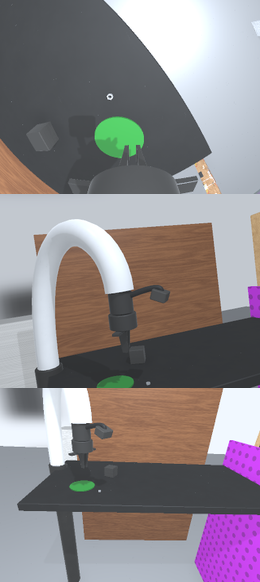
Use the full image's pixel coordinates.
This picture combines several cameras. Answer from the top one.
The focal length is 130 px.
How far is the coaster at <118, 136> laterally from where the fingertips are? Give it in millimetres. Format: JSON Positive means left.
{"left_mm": 25}

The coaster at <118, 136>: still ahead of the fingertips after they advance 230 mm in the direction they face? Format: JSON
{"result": false}

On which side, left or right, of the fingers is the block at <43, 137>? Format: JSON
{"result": "left"}

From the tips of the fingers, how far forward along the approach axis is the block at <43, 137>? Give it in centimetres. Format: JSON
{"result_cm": 6.7}

